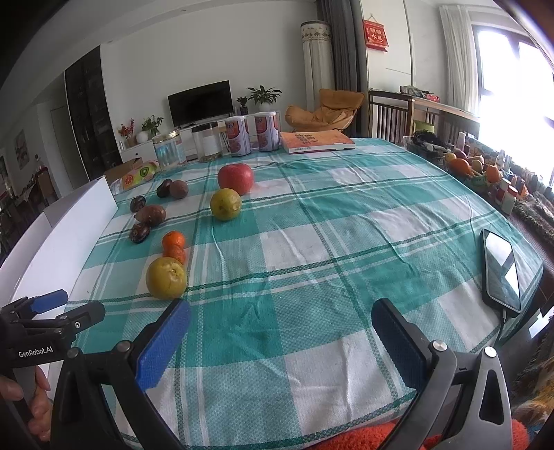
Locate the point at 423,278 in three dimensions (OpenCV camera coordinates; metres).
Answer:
(0.168, 0.047, 0.206)

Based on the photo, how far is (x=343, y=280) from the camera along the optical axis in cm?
22.2

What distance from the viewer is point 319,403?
0.416ft

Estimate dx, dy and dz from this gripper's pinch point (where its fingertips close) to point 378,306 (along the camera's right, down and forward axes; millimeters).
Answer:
(51, 0, -29)

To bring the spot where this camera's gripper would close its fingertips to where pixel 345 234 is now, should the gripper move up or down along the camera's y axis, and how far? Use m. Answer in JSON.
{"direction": "up", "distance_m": 0.041}

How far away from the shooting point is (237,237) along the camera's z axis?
29.8cm

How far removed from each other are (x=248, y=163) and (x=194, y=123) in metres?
2.62

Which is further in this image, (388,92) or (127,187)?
(388,92)

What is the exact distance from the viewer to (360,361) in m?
0.15

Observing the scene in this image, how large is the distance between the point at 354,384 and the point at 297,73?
10.701 ft

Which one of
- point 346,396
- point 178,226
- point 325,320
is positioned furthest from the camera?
point 178,226

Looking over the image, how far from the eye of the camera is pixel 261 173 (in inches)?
18.54

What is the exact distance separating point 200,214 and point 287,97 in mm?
2904

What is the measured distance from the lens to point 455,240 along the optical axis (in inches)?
9.66

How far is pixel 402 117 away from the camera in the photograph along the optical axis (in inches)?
63.00

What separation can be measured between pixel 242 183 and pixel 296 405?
34.3 centimetres

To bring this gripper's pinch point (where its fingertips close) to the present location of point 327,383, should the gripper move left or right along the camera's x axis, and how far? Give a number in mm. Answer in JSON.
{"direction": "right", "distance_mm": 36}

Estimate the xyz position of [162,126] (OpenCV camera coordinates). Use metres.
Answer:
(-1.666, -1.585, 2.383)

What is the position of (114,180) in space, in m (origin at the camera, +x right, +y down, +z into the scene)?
(-2.305, -0.797, 2.211)

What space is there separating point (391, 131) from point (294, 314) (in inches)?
94.02

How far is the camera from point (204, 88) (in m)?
2.20

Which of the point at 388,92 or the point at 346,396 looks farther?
the point at 388,92

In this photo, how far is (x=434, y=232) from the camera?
0.870 feet

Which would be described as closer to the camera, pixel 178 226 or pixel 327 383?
pixel 327 383

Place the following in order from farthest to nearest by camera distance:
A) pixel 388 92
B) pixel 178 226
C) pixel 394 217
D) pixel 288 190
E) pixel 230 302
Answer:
pixel 388 92, pixel 288 190, pixel 178 226, pixel 394 217, pixel 230 302

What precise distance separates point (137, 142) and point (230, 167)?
3.10 m

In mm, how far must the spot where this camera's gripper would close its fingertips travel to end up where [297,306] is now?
80
